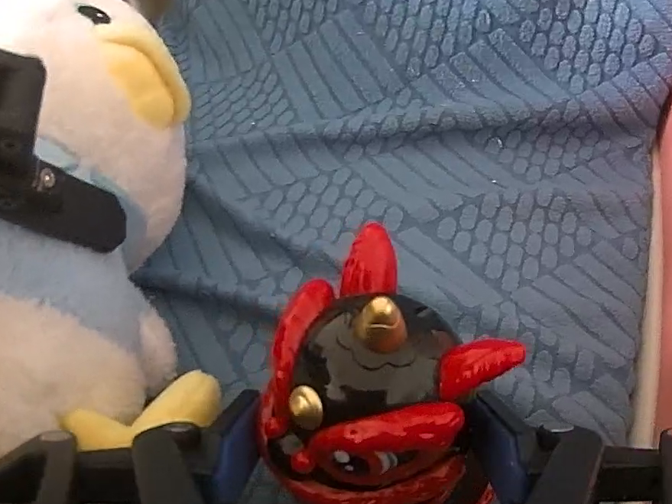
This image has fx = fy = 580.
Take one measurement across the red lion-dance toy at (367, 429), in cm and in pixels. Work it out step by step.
Actual size ~ 5.0 cm
Edges: (305, 503), (451, 330)
Size in pixels = sqrt((451 - 305)**2 + (503 - 330)**2) = 226 px
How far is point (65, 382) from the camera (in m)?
0.142
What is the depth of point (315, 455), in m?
0.115
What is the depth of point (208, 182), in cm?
28.5
